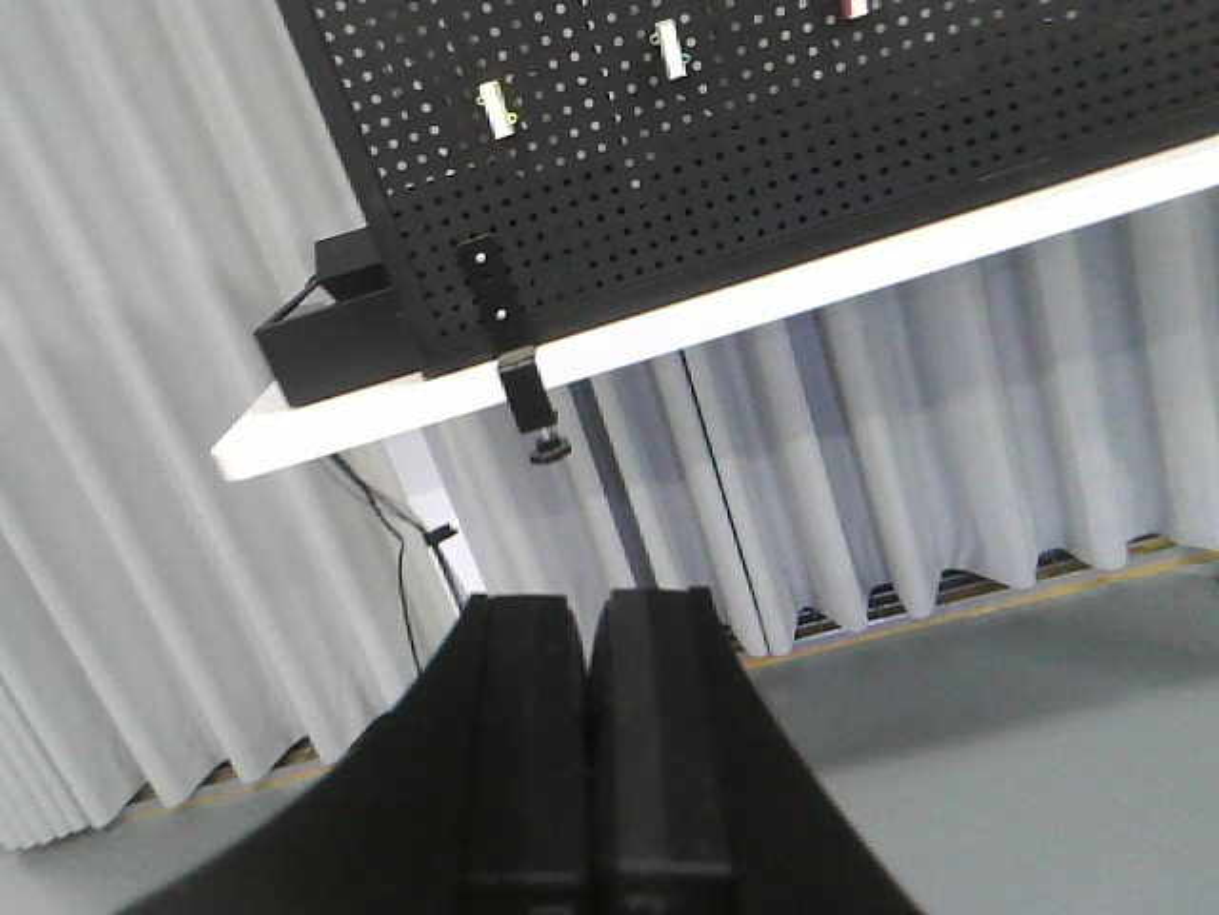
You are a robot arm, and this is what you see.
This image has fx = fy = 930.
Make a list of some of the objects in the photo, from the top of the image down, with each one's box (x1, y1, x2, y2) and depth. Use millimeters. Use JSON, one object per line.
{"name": "black pegboard", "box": [280, 0, 1219, 374], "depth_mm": 685}
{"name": "white curtain", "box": [0, 0, 411, 848], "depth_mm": 1387}
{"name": "white curtain", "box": [429, 193, 1219, 654], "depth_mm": 1447}
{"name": "black clamp", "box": [457, 234, 571, 465], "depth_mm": 710}
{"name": "black box", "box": [255, 286, 417, 406], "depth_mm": 765}

